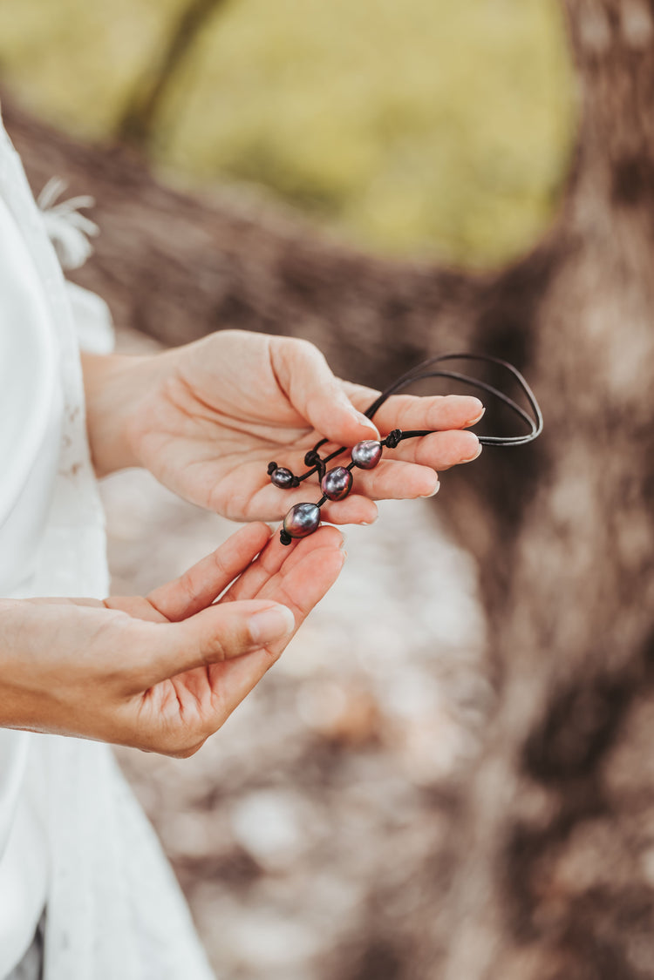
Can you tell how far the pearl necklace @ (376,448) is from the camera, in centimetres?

43.9 cm

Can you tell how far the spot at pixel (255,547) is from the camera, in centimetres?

42.5 cm

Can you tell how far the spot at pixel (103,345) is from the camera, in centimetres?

55.6 cm

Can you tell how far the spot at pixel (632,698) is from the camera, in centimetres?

58.9 cm

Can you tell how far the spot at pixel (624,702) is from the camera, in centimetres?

59.3 cm

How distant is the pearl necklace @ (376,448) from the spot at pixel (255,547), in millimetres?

70 mm

